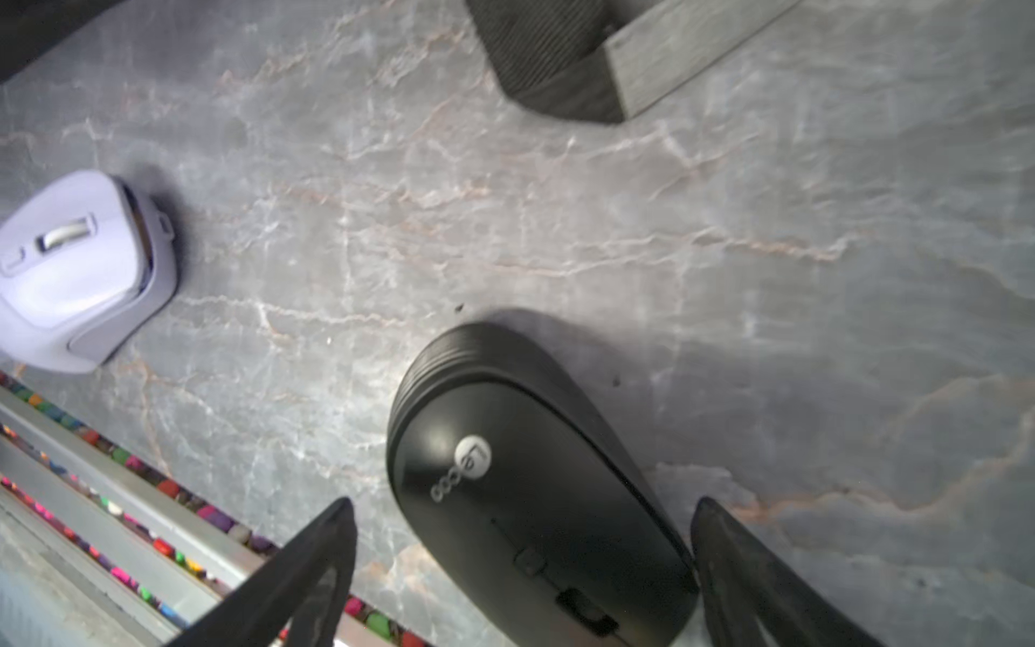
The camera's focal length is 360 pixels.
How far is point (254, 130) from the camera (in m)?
0.149
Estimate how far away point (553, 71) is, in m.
0.104
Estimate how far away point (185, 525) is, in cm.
17.1
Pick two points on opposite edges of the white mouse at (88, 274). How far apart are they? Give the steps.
Physical span ≈ 8.9 cm
Edge pixels: (88, 170), (88, 371)
Span in pixels = 371 - 170 = 201 px
